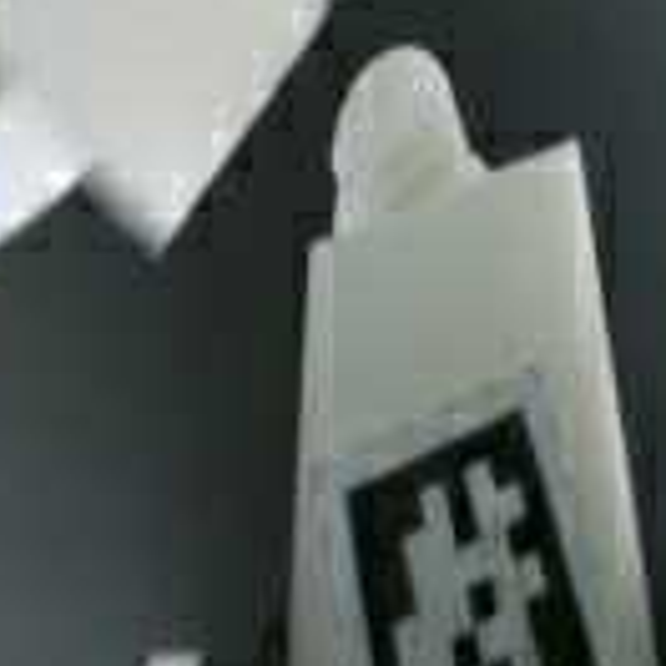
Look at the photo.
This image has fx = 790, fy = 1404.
distance the point at (244, 461) and the point at (653, 597)
(Unit: mm) Digits only.

256

Which object lies further away from the lens, the point at (42, 345) or the point at (2, 219)?

point at (42, 345)

Which one's nearer, the point at (17, 461) or the point at (98, 204)?

point at (98, 204)

If I'm looking through this camera, how far away is the point at (653, 597)? (Unit: mm) Digits only.

446

Report the depth value at the point at (244, 461). (Unit: mm) Digits only.

326

how far away is the point at (507, 47) from the camera in this shot
(Unit: mm) Digits only.

253

